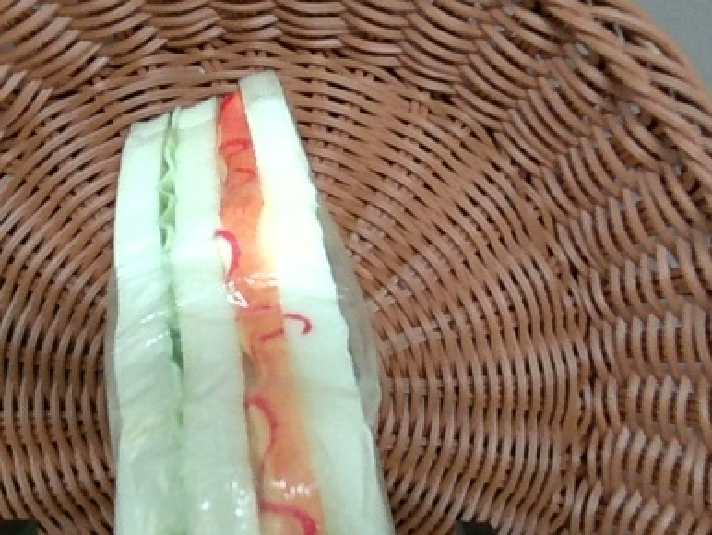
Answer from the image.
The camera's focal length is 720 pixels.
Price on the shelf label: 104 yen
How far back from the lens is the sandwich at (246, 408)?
129 millimetres
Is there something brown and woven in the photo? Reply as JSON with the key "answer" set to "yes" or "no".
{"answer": "yes"}
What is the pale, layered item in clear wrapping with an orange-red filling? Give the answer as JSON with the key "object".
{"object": "sandwich"}
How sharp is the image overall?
Slightly soft and grainy
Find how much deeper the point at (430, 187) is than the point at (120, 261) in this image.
78 millimetres
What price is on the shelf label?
104 yen
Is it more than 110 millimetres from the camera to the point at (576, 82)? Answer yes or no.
Yes
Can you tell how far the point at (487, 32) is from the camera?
203 millimetres
